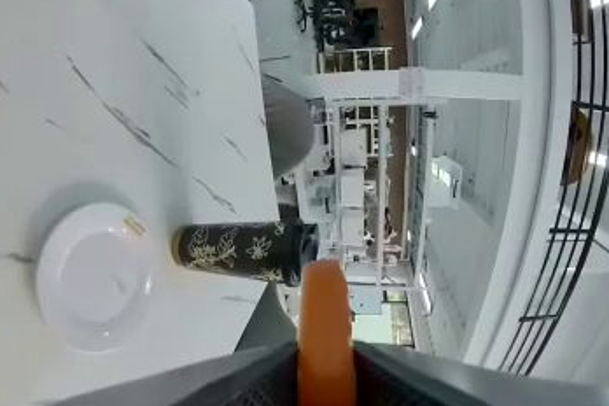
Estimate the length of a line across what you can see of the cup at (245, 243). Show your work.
Actual span ≈ 6.8 cm
Endpoints: (245, 223), (245, 277)
Span in pixels = 277 - 223 = 54 px
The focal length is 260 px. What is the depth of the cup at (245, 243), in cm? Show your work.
Depth = focal length × actual span / span in pixels = 260 × 6.8 / 54 = 32.7 cm
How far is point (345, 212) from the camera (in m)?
2.54
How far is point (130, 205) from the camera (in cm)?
26.5
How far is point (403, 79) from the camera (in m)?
1.97
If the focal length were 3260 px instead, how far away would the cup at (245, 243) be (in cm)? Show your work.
Depth = focal length × actual span / span in pixels = 3260 × 6.8 / 54 = 410.5 cm
